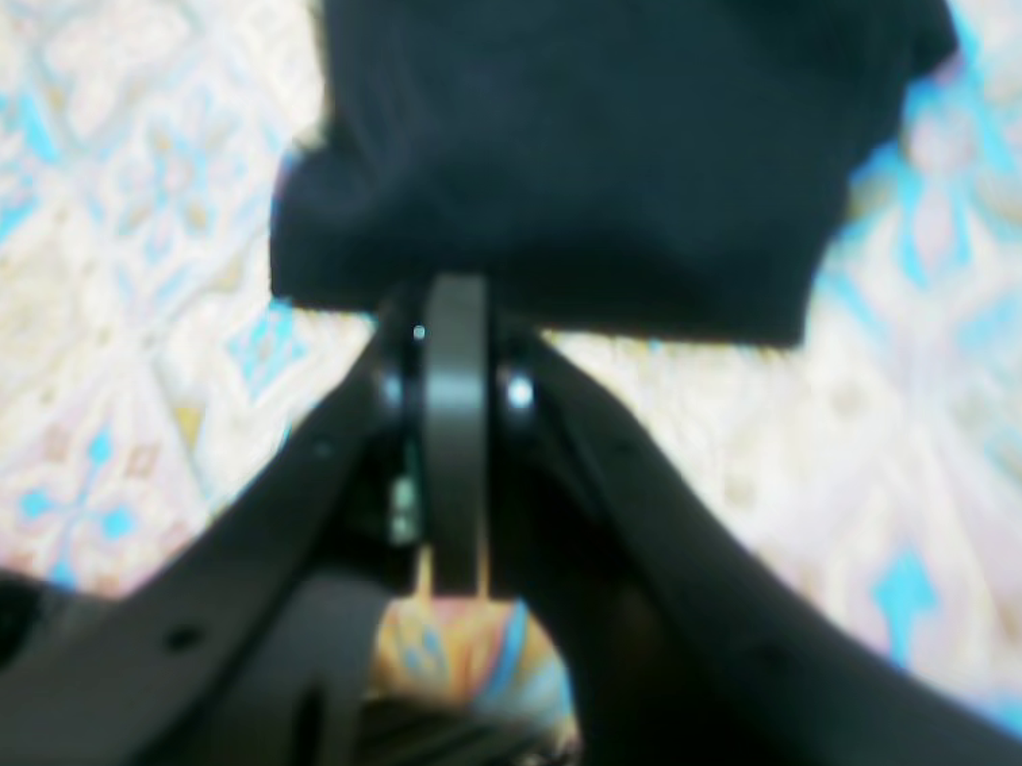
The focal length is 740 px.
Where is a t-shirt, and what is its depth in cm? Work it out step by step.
Pixel: (602, 92)
Edge pixels: (329, 85), (900, 121)
Size in the image = sqrt((900 - 329)**2 + (121 - 85)**2) = 572 px
Real size ~ 18.7 cm
Depth = focal length * real size / size in the image = 740 * 18.7 / 572 = 24.2 cm
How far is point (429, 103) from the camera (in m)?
0.25
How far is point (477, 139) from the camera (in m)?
0.24
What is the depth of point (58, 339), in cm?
29.4
